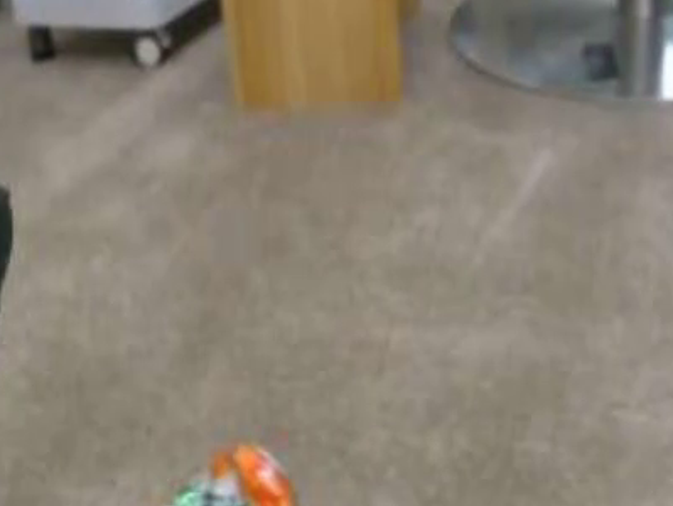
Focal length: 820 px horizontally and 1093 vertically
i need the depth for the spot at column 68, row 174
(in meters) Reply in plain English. In camera coordinates, the spot at column 68, row 174 has a depth of 1.064 m.
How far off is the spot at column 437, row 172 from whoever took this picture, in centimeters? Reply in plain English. From the viewpoint of this photo, the spot at column 437, row 172 is 96.1 cm away.
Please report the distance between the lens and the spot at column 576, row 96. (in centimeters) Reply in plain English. Relative to the camera, the spot at column 576, row 96 sits at a depth of 107.2 cm.
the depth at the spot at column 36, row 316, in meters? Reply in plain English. The camera is separated from the spot at column 36, row 316 by 0.803 m.
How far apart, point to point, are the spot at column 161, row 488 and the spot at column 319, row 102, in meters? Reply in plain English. The spot at column 161, row 488 and the spot at column 319, row 102 sit about 0.615 m from each other.
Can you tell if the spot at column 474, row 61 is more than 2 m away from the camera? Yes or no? No.
